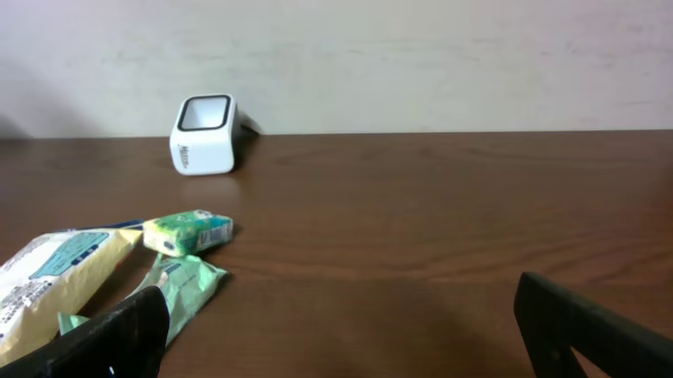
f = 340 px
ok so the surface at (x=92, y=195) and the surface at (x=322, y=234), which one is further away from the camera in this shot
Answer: the surface at (x=92, y=195)
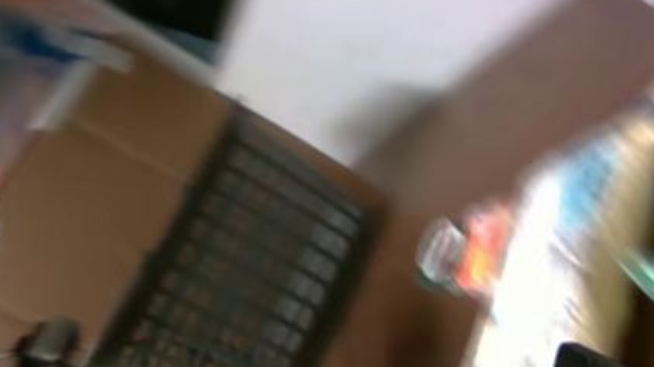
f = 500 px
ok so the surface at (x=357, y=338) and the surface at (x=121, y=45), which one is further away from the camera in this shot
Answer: the surface at (x=121, y=45)
